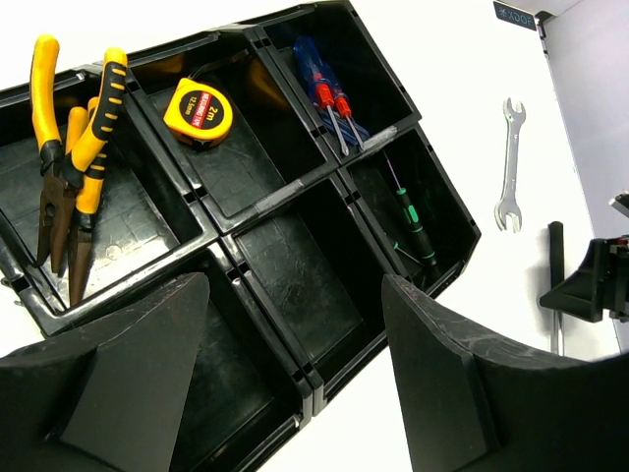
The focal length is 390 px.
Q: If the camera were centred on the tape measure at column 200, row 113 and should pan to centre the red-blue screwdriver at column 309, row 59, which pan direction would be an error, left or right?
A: left
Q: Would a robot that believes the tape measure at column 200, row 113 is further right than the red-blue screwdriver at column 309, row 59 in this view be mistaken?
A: yes
